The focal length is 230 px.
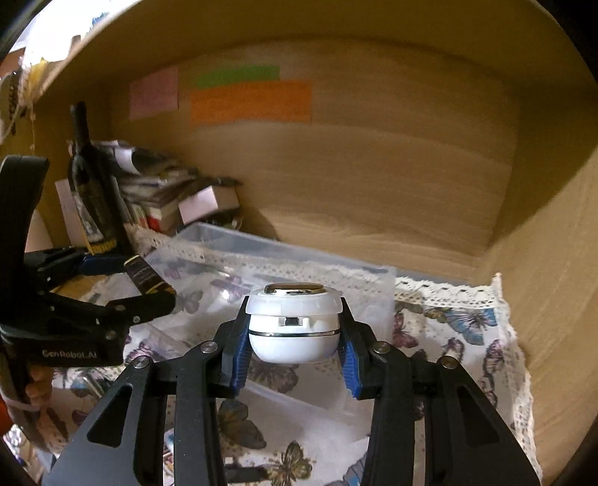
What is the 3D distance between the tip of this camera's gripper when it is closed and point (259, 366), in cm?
11.1

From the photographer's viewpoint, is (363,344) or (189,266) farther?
(189,266)

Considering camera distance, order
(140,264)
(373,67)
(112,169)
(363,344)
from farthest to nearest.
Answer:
(112,169) → (373,67) → (140,264) → (363,344)

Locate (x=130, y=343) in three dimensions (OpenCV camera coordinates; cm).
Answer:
(-18.6, 10.9, 19.9)

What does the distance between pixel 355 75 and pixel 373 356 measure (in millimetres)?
310

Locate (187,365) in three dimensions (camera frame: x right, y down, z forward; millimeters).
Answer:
(-36, 40, 65)

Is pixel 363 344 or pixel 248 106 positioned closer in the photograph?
pixel 363 344

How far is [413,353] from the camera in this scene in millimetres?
208

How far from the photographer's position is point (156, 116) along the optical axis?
0.329 meters

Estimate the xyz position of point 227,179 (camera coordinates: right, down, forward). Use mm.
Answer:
(-101, -105, 332)

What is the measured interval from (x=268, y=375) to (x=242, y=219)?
0.248 metres

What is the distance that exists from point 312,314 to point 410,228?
29.3 cm

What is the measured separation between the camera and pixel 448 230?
0.299 m

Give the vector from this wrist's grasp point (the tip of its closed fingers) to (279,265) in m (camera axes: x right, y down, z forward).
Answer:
(-0.020, -0.012, 0.189)

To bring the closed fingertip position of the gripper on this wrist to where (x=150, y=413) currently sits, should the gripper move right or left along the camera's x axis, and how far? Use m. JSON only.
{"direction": "left", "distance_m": 0.044}

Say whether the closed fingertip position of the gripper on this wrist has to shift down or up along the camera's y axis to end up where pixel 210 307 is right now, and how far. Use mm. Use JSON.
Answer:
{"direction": "down", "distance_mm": 35}

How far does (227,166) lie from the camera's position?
35.2 cm

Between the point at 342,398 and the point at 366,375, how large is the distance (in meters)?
0.145

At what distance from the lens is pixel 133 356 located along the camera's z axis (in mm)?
186

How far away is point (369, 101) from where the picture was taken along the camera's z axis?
0.245 meters

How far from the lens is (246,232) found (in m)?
0.403

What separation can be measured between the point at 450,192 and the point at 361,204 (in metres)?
0.139

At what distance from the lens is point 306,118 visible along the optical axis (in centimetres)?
28.1

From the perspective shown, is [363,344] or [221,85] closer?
[363,344]

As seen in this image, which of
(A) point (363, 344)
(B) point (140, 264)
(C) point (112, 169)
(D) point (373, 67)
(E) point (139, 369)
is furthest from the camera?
(C) point (112, 169)

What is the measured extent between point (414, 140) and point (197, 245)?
330 mm

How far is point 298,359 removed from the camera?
0.085 metres
